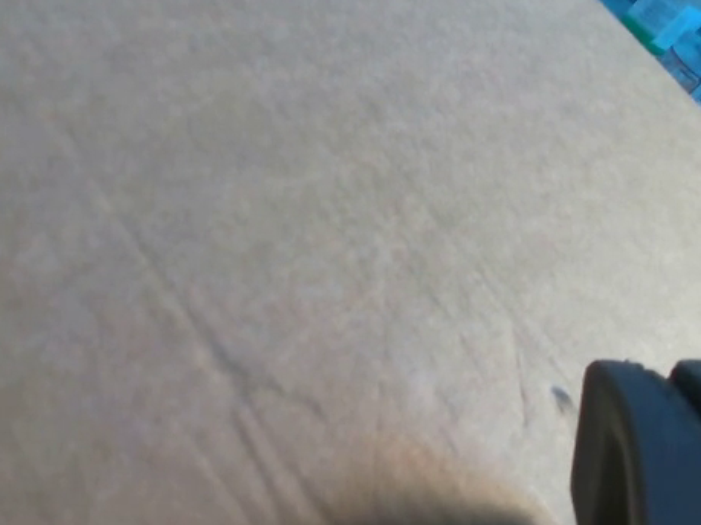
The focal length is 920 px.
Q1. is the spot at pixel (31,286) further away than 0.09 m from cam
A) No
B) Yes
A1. B

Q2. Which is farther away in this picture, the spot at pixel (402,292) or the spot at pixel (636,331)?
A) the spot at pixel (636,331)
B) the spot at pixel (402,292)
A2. A

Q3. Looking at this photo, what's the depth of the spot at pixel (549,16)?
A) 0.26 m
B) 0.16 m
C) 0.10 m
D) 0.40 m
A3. A

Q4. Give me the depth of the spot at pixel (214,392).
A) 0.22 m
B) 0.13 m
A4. B

